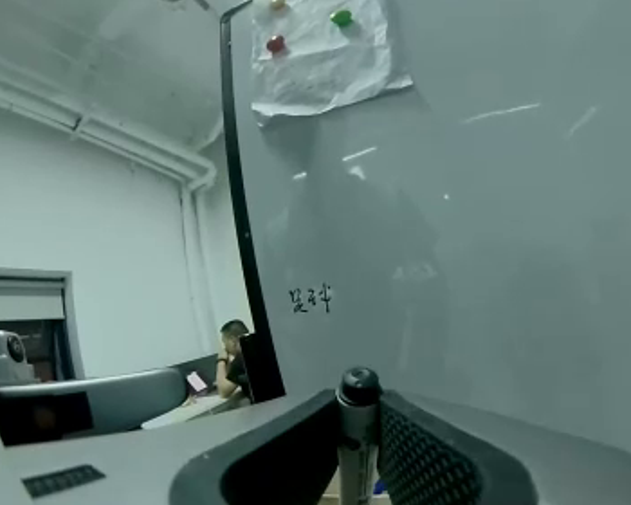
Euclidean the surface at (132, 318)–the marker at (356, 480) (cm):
251.8
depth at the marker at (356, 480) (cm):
9.8
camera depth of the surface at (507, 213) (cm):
22.5
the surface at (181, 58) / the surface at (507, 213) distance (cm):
311.9
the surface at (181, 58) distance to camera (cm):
225.2
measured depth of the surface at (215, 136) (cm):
286.3
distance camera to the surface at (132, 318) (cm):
205.0
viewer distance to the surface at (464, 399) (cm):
22.0
